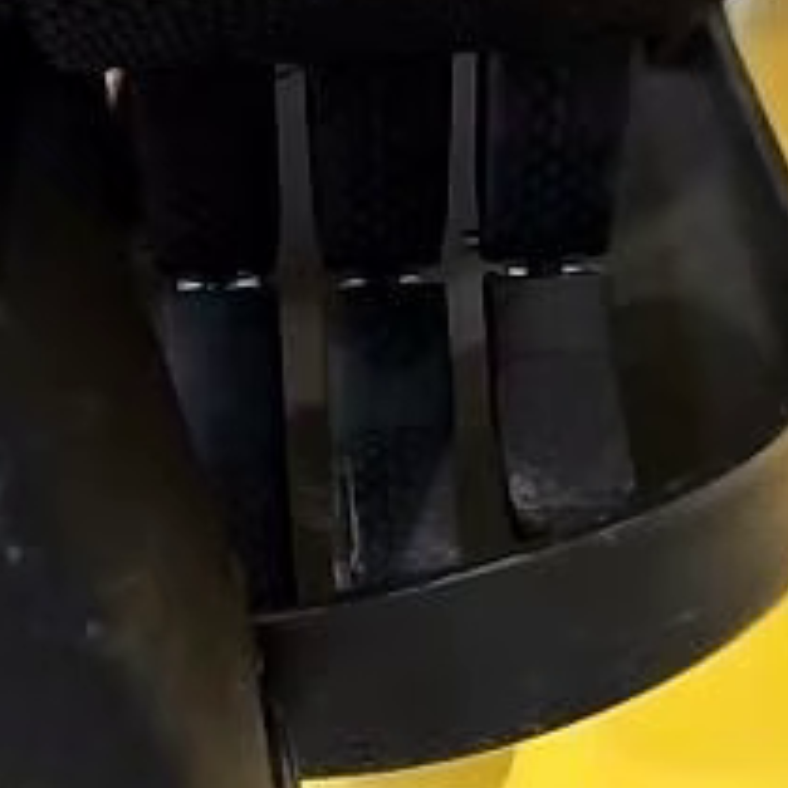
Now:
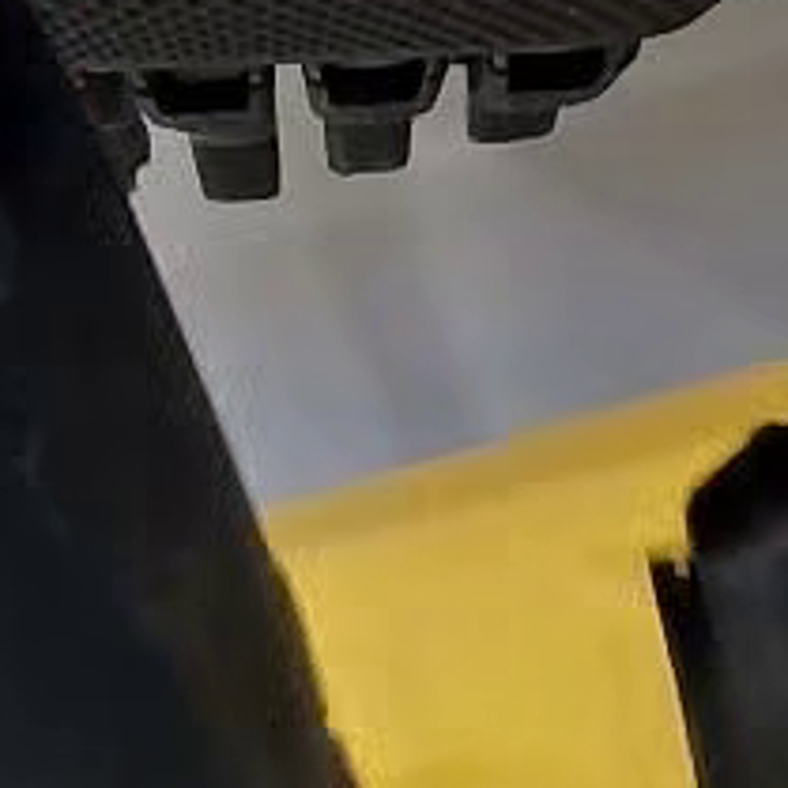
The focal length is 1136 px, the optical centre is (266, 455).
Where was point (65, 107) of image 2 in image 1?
on the gripper
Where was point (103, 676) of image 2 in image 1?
on the gripper
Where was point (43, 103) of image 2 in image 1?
on the gripper
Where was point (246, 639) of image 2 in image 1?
on the gripper
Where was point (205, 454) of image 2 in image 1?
on the gripper
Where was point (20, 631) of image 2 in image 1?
on the gripper
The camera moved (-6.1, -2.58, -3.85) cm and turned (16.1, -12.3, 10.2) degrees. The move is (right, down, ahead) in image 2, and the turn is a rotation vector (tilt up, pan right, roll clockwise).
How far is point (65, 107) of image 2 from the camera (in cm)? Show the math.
Match in image 1: it moves with the camera, so can't triangulate
Estimated depth ≈ 6.2 cm
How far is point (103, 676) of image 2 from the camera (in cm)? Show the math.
Match in image 1: it moves with the camera, so can't triangulate
Estimated depth ≈ 6.4 cm
